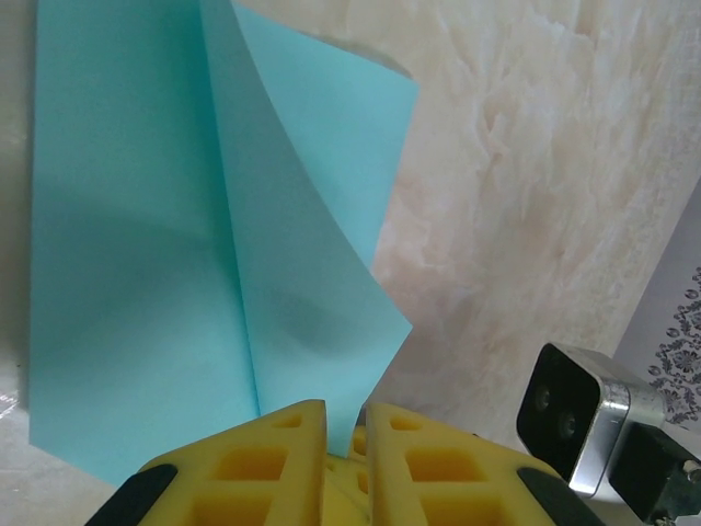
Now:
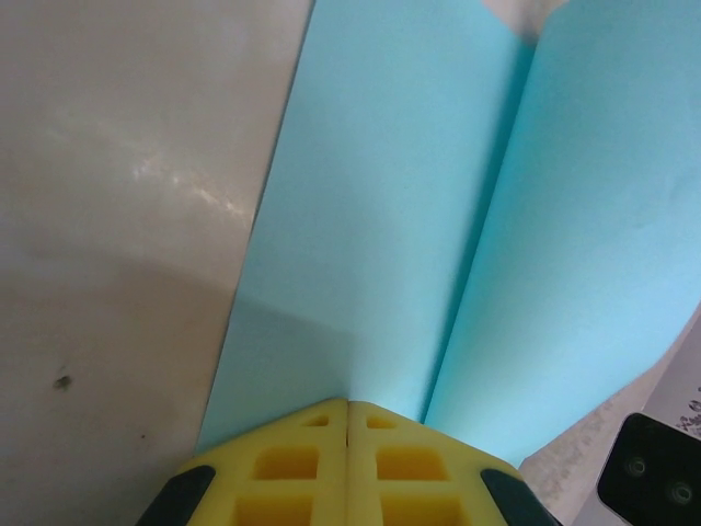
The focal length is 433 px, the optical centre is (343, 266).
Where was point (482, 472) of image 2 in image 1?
on the gripper
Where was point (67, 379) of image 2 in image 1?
out of view
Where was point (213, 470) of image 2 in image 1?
on the gripper
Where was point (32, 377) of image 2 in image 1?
out of view
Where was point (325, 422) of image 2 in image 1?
on the gripper
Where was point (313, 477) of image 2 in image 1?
on the gripper
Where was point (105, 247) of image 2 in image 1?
out of view
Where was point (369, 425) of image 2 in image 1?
on the gripper
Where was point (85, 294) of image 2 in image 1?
out of view
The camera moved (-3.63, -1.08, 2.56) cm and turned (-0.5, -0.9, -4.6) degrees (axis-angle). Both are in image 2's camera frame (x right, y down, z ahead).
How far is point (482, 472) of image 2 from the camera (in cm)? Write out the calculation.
In image 1: it moves with the camera, so can't triangulate
Depth ≈ 6.3 cm
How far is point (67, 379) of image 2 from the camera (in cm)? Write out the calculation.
In image 1: out of view, so can't triangulate
Depth ≈ 5.3 cm
